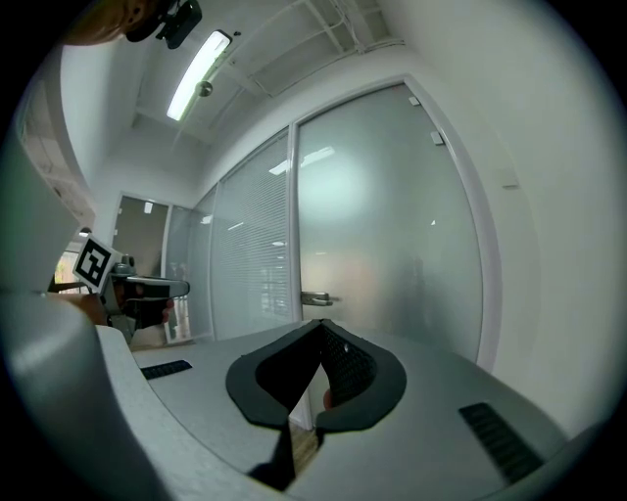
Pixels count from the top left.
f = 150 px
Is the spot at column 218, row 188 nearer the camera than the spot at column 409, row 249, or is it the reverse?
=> the spot at column 409, row 249
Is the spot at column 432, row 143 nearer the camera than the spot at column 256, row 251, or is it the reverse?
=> the spot at column 432, row 143
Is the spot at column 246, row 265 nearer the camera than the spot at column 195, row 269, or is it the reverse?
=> the spot at column 246, row 265
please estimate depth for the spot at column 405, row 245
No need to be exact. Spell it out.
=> fifty-four centimetres
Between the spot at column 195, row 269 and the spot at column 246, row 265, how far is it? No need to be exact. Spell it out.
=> one hundred thirty-nine centimetres
